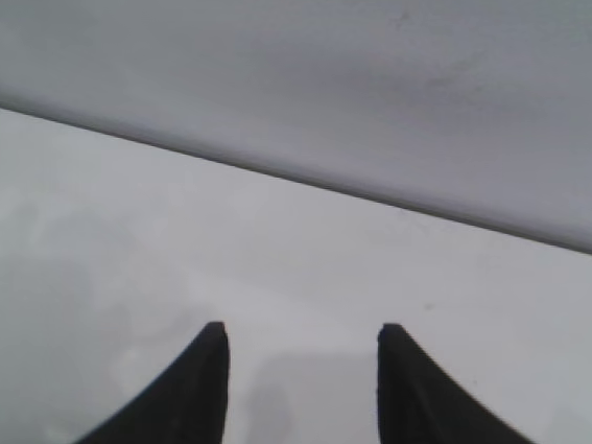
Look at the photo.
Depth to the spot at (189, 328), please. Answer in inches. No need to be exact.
12
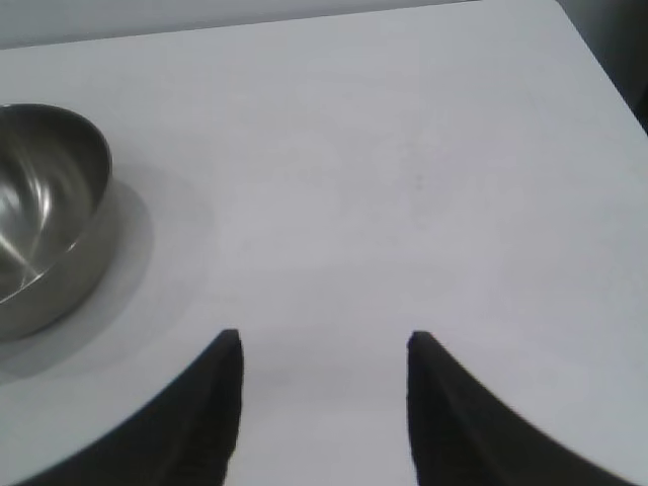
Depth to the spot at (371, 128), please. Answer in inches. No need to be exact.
19
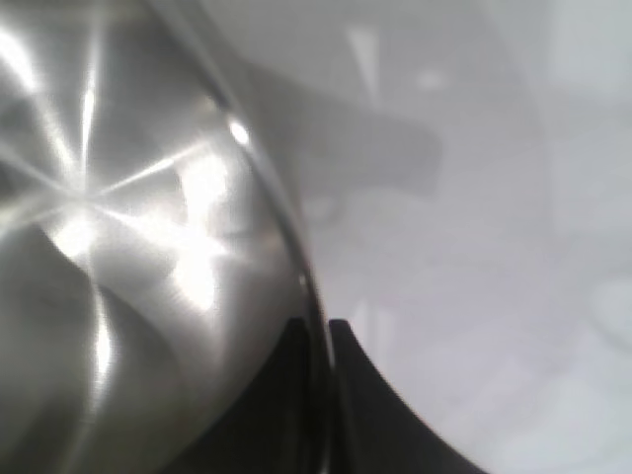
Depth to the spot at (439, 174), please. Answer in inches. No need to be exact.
7
